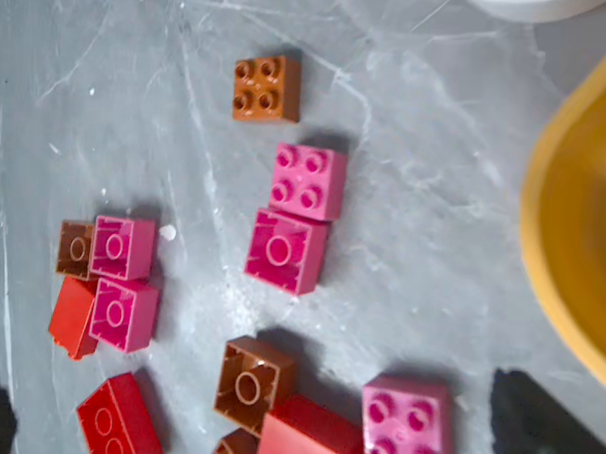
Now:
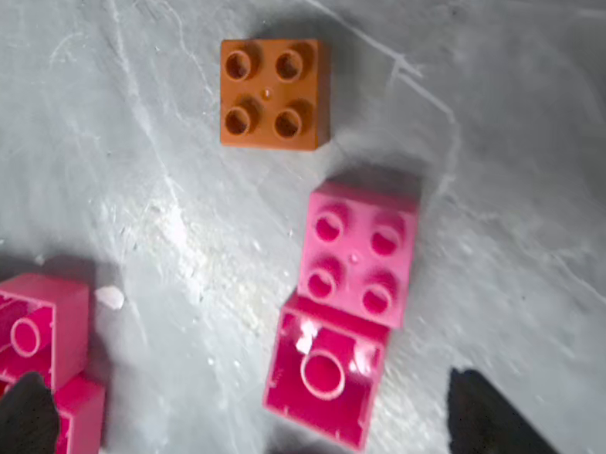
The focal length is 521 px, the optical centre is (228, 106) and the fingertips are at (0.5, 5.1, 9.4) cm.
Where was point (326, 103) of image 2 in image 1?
[296, 98]
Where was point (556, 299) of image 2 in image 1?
[424, 211]
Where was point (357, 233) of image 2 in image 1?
[300, 162]
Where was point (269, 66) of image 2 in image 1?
[258, 70]
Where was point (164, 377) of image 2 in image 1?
[195, 284]
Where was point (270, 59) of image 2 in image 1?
[259, 66]
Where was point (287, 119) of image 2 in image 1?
[265, 98]
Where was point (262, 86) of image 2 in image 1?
[254, 82]
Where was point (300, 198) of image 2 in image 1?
[275, 150]
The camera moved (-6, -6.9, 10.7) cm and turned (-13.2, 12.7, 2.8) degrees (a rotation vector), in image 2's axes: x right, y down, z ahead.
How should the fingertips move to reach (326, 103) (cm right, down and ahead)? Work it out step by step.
Same point in image 1: (296, 98)
Lens distortion: small
Without the rotation = (296, 98) rotated by (13.2, -12.7, -2.8) degrees = (176, -25)
Shift in x = 176 − 326 = -150 px
Pixels from centre = 176 − 228 = -52 px
Depth = (focal length × move right − pixels from centre × move ahead) ÷ shift = (521 × (-6) − (-52) × 10.7) ÷ (-150) = (-3126 − (-556.4)) ÷ (-150) = -2569.6 ÷ (-150) = 17.1 cm
Right of the camera = (x − centre x) × depth ÷ focal length = (326 − 228) × 17.1 ÷ 521 = 3.2 cm
Down from the camera = (y − centre y) × depth ÷ focal length = (103 − 106) × 17.1 ÷ 521 = -0.1 cm
Offset = (right, down, depth) − fingertips = (3.2, -0.1, 17.1) − (0.5, 5.1, 9.4) = (2.7, -5.2, 7.7) cm
Is that point where the fingertips would close? no
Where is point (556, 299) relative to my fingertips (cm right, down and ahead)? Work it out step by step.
Same point in image 1: (424, 211)
Lens distortion: small
Without the rotation = (424, 211) rotated by (13.2, -12.7, -2.8) degrees = (300, 81)
Shift in x = 300 − 556 = -256 px
Pixels from centre = 300 − 228 = 72 px
Depth = (focal length × move right − pixels from centre × move ahead) ÷ shift = (521 × (-6) − 72 × 10.7) ÷ (-256) = (-3126 − 770.4) ÷ (-256) = -3896.4 ÷ (-256) = 15.2 cm
Right of the camera ≈ 9.6 cm
Down from the camera ≈ 5.3 cm
Offset = (right, down, depth) − fingertips = (9.6, 5.3, 15.2) − (0.5, 5.1, 9.4) = (9.1, 0.2, 5.8) cm
Is that point where the fingertips would close? no
